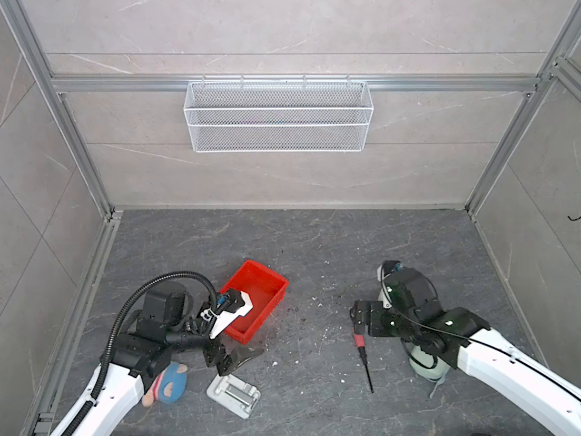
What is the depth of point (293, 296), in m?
1.029
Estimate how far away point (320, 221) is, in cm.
120.2
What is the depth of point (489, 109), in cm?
101.2
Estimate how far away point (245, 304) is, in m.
0.643
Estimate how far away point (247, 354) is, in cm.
67.9
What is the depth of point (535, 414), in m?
0.484
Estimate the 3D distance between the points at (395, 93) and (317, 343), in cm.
66.2
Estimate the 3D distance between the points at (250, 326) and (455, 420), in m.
0.491
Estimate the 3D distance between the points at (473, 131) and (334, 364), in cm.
74.1
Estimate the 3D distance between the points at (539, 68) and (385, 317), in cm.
73.3
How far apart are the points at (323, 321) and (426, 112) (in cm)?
61.6
